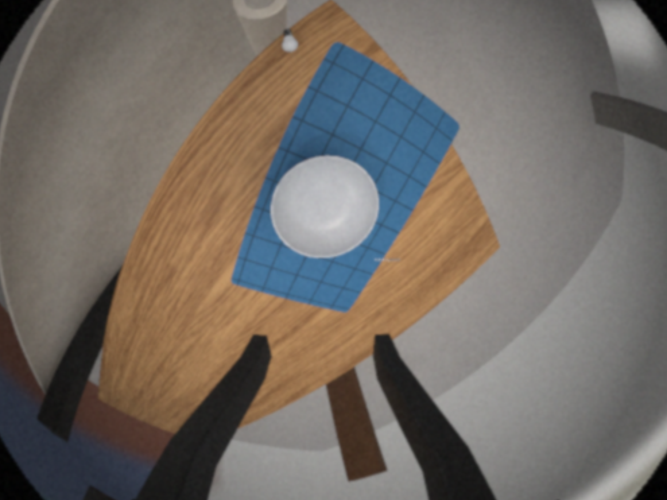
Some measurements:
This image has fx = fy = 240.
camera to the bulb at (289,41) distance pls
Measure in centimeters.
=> Approx. 26.7 centimeters.
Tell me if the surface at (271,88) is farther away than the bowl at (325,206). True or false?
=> False.
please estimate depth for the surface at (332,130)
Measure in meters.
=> Approx. 0.379 meters.
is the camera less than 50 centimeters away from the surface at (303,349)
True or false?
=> False.
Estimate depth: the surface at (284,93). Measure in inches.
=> Approx. 13.1 inches.
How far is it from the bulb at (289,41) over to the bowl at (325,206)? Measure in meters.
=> Approx. 0.305 meters.
